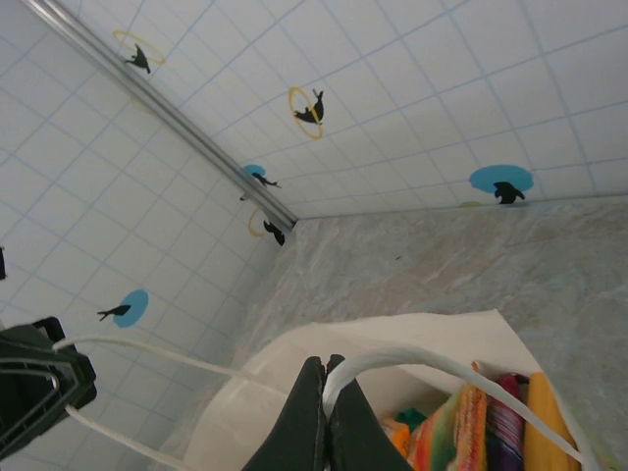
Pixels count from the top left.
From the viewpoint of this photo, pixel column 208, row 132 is 84.1 cm away.
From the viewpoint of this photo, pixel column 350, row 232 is 77.3 cm away.
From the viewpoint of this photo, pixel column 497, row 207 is 56.3 cm away.
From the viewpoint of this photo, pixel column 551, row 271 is 44.0 cm away.
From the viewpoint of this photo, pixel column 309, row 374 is 8.1 cm away.
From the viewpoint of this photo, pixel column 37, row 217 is 69.2 cm away.
